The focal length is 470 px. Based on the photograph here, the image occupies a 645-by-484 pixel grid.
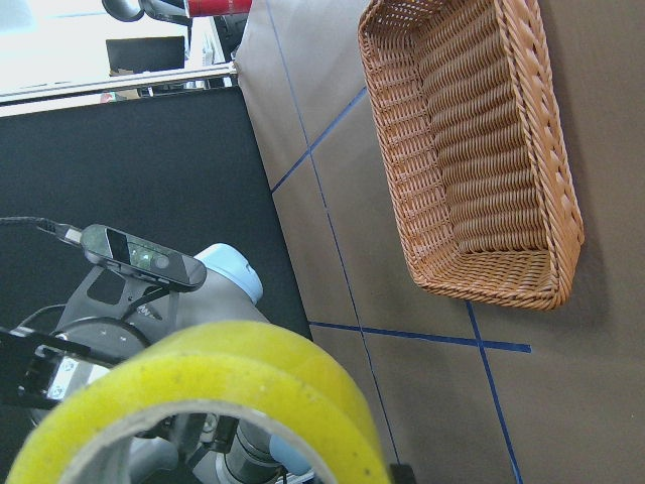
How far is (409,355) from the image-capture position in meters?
0.806

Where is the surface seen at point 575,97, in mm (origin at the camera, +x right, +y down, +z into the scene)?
(214, -121, 394)

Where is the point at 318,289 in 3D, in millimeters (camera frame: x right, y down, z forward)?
(-12, 126, 1191)

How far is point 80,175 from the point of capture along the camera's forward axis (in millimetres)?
1242

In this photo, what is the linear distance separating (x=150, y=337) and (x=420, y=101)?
0.410m

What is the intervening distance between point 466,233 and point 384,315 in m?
0.341

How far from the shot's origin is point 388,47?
56.5 centimetres

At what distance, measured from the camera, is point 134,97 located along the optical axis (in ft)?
4.288

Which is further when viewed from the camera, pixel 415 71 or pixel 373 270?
pixel 373 270

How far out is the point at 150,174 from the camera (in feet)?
4.262

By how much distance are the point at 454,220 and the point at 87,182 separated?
104.8cm

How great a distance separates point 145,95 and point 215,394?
1.378 metres

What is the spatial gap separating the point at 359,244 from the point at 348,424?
0.780 meters

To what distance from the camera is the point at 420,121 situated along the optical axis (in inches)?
22.60

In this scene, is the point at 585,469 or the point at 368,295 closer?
the point at 585,469

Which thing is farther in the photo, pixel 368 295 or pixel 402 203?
pixel 368 295

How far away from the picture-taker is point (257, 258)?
4.480 ft

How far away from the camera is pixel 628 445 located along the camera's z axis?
43.2cm

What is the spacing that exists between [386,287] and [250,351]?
0.720 m

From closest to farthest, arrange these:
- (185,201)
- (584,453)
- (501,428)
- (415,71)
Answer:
(584,453)
(415,71)
(501,428)
(185,201)

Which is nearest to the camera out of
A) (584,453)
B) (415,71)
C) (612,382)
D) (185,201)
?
(612,382)

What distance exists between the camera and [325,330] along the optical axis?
1.222m

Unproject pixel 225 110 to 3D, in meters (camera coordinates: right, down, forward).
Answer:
(-0.293, -0.387, 1.387)
